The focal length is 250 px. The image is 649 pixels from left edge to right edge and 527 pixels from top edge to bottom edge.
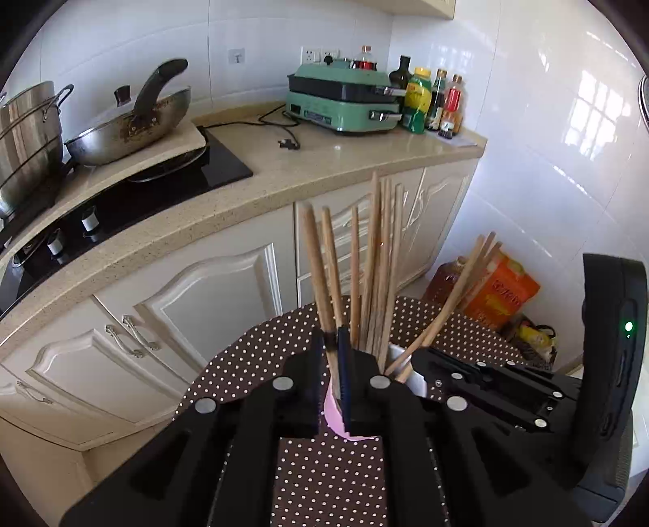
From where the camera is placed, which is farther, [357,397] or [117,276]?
[117,276]

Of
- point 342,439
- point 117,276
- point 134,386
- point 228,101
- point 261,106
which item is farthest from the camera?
point 261,106

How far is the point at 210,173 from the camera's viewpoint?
417 millimetres

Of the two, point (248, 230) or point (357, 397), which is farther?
point (248, 230)

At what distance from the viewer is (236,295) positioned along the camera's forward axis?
506 mm

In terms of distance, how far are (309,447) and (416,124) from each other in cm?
87.3

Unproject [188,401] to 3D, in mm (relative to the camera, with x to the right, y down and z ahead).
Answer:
(-169, 161, 242)

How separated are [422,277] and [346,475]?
121.7 cm

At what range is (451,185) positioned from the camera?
774 mm

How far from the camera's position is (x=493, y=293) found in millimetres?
891

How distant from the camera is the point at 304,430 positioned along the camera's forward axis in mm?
66

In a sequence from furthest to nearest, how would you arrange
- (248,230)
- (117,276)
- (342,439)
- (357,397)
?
(248,230), (117,276), (342,439), (357,397)

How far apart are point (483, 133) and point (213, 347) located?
3.797ft

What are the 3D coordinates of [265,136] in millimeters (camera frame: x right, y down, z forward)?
(-158, -353, 569)

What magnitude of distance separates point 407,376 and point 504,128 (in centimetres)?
94.6

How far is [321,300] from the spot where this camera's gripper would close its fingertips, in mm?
20

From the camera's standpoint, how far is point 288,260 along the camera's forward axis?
536 mm

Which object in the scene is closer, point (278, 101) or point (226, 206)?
point (226, 206)

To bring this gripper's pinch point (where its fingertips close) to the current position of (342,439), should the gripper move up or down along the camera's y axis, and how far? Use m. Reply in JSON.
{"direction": "down", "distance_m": 0.154}

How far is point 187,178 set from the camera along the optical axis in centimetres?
40.4

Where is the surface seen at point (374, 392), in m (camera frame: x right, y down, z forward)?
(0.016, 0.040, 0.073)

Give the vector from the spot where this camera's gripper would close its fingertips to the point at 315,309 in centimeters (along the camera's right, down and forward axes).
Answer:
(-1.5, 1.9, 21.8)

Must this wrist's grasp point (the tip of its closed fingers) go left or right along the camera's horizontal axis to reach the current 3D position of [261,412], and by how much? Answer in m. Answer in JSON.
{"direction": "left", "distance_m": 0.019}

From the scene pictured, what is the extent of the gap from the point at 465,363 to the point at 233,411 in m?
0.145

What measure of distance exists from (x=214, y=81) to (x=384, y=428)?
932 millimetres

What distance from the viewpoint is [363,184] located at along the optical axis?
506 mm

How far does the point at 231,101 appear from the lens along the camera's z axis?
673 mm
